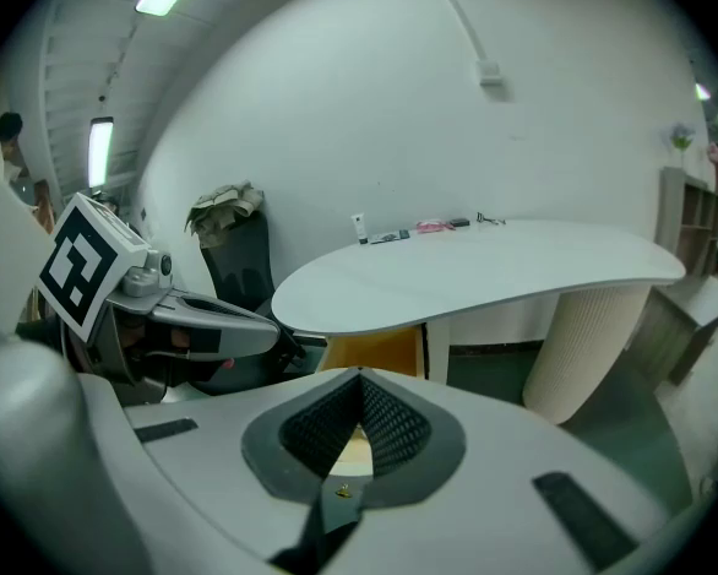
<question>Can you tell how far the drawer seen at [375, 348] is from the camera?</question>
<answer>approx. 0.482 m</answer>
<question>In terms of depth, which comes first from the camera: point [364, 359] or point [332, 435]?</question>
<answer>point [332, 435]</answer>
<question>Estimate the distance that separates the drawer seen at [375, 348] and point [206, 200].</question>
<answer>approx. 0.963 m</answer>
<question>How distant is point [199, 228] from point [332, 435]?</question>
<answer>approx. 1.100 m</answer>
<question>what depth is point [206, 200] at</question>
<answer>approx. 0.668 m</answer>
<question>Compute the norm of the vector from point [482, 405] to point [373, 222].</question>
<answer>approx. 0.760 m</answer>
